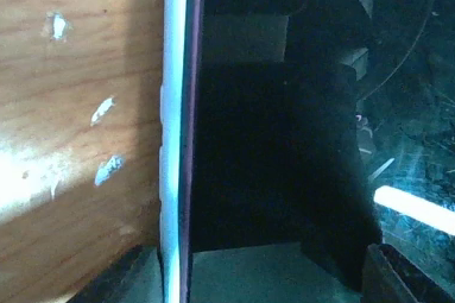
How far is the purple-edged phone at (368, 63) from where the fingertips are?
Close to 5.0cm.
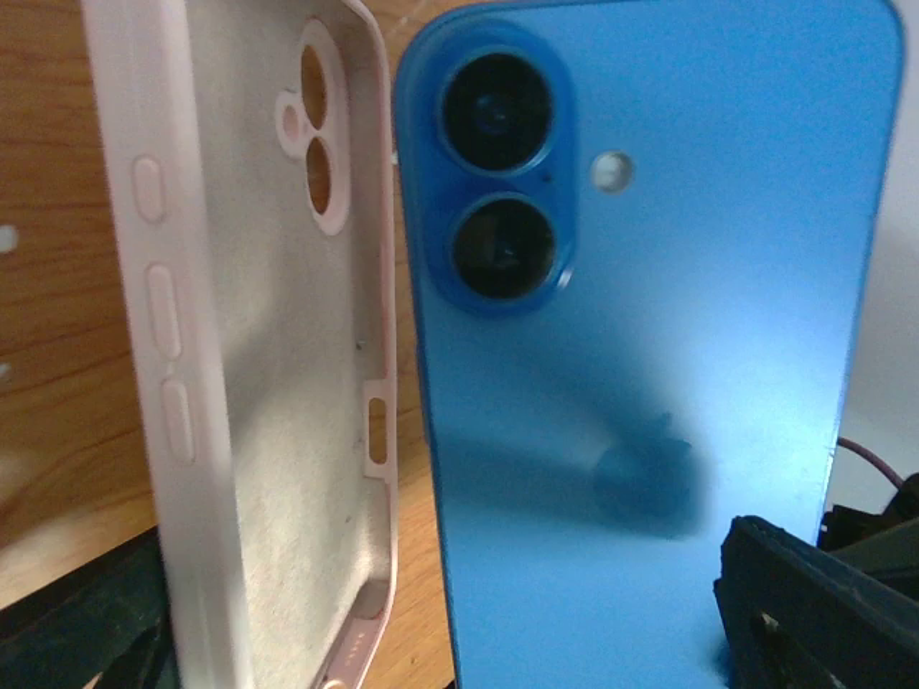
How far is the blue phone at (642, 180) from where the fingertips are?
Close to 6.6cm.
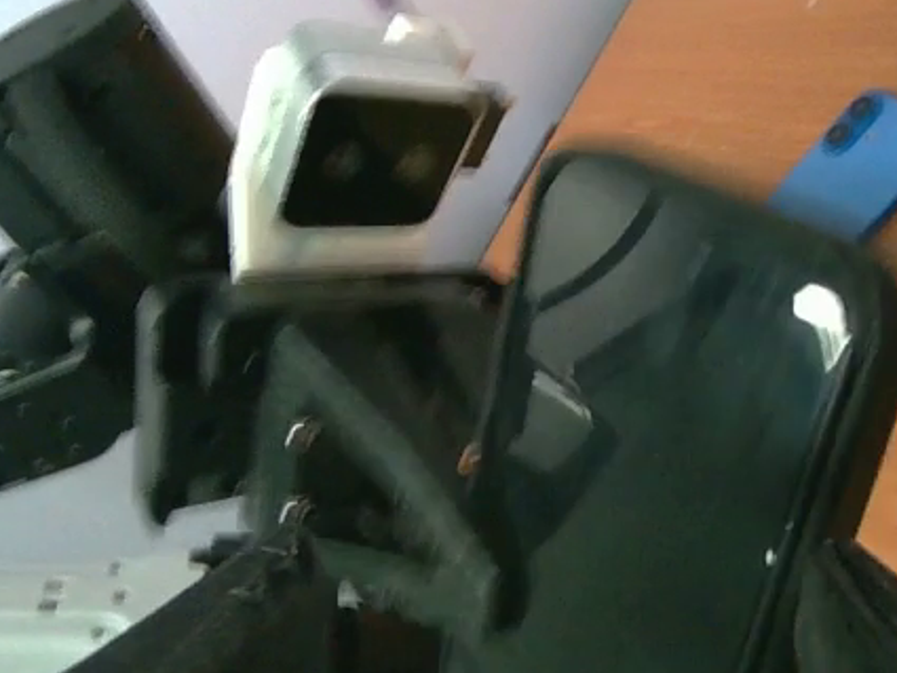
How far is the blue phone from where the fingertips are?
Close to 36.4cm.
